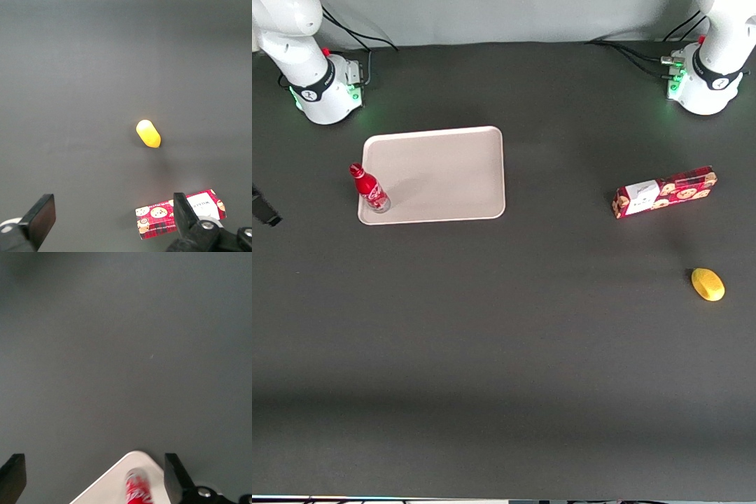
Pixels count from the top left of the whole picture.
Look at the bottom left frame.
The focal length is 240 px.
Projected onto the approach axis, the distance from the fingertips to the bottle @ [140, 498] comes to 0.234 m.
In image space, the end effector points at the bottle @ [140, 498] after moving down.
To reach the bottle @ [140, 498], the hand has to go right.
